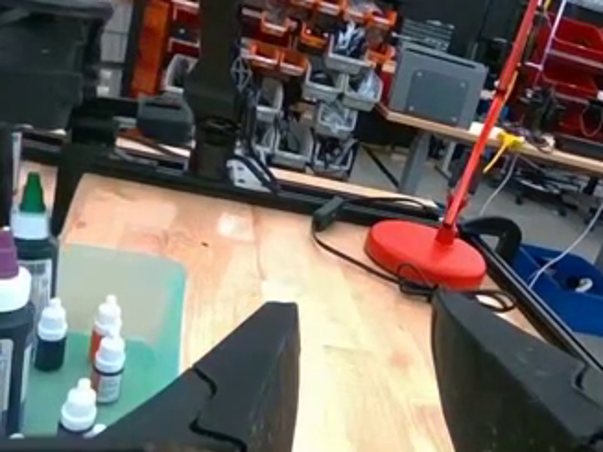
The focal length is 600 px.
The lateral and vertical move bringing the gripper in line with the white cap seen at (78, 412) is 5.2 in to the left and 6.0 in down.
By my estimate, the white cap seen at (78, 412) is 12.3 in from the camera.
